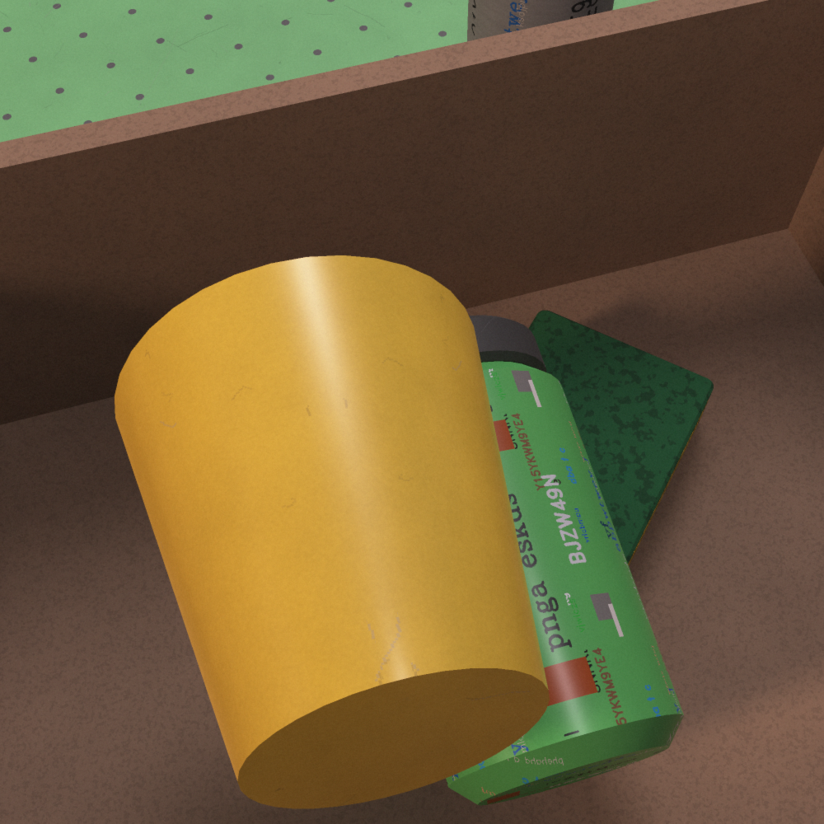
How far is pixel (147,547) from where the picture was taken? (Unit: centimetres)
35
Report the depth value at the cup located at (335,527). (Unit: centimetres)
19
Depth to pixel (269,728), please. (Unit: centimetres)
18
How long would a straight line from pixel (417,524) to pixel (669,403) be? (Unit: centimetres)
18
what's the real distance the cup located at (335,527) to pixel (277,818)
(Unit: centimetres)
16
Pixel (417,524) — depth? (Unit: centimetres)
19
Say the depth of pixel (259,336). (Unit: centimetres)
21
